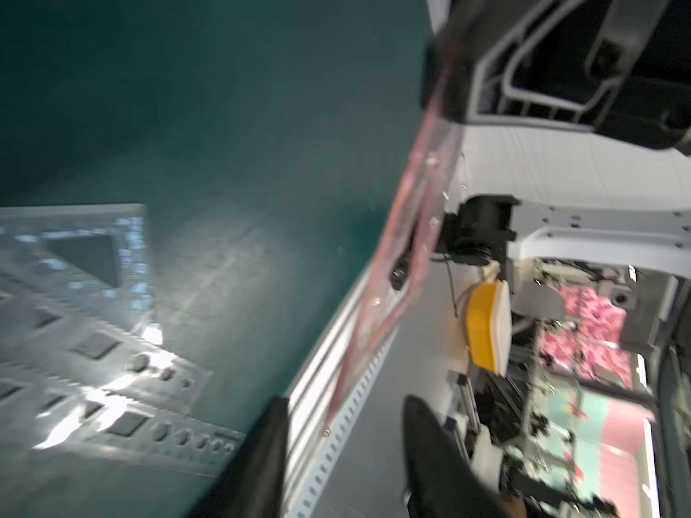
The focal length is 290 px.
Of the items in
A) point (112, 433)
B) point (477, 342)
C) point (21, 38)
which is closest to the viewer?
point (21, 38)

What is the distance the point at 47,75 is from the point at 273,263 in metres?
0.173

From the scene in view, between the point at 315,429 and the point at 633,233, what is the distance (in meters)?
0.414

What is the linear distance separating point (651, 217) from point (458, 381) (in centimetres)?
57.6

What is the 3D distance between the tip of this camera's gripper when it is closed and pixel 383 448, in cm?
44.1

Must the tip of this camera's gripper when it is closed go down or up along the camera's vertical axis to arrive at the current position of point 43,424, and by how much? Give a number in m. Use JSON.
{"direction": "down", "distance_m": 0.033}

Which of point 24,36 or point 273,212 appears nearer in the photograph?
point 24,36

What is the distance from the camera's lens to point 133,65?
170 mm

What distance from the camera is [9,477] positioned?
5.77 inches

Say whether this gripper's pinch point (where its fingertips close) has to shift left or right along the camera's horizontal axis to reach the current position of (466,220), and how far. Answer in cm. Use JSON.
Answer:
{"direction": "right", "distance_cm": 17.3}

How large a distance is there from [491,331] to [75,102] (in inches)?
32.56

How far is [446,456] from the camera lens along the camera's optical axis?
69 mm

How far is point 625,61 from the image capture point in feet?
0.244

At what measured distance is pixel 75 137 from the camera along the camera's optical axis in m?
0.153

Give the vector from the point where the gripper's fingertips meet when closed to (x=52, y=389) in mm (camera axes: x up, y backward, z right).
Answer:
(-16, -59, -156)

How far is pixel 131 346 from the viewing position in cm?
18.2

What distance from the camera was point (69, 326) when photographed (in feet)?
0.519

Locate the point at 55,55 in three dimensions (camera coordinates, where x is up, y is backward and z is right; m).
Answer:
(0.096, -0.144, -0.146)

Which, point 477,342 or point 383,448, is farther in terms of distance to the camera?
point 477,342

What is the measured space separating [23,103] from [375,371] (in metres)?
0.416

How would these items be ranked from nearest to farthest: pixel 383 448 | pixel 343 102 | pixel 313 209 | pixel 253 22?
pixel 253 22 → pixel 313 209 → pixel 343 102 → pixel 383 448

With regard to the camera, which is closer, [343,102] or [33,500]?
[33,500]

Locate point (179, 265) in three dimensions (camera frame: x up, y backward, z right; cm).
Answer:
(-0.4, -20.0, -11.4)

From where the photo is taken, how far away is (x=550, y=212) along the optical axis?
36.8 cm

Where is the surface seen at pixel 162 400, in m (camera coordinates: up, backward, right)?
(-0.090, -0.200, -0.124)

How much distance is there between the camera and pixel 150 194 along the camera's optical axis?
0.598ft

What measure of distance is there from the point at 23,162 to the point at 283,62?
194mm
